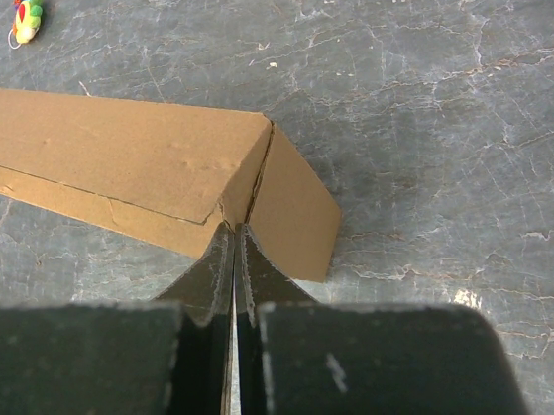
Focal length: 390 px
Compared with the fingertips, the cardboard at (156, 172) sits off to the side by 3cm to the left.
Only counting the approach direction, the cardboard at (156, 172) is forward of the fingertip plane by 2cm.
